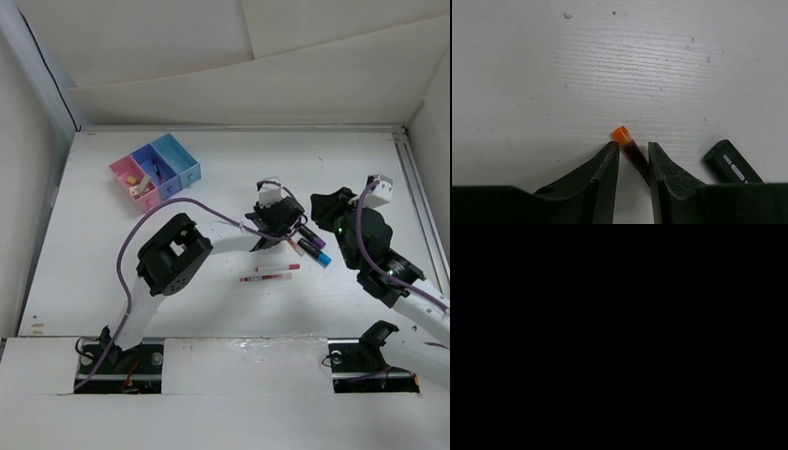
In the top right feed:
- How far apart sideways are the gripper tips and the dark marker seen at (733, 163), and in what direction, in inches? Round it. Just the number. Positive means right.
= +3
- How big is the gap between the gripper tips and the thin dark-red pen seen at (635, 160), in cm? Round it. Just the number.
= 1
